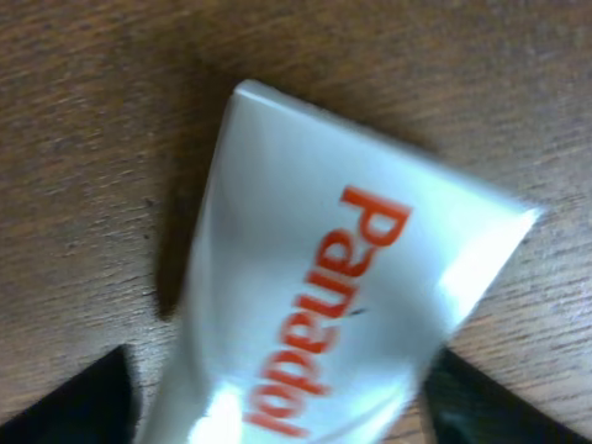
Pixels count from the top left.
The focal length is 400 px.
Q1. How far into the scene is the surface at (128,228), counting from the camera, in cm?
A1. 9.5 cm

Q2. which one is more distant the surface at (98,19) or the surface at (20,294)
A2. the surface at (20,294)

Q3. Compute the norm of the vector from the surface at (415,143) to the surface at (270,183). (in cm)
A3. 3.9 cm

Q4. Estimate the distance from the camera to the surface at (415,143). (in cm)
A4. 8.8 cm

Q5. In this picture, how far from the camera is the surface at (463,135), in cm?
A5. 8.8 cm

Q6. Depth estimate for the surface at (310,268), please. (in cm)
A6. 6.8 cm

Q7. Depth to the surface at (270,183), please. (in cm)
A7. 6.6 cm

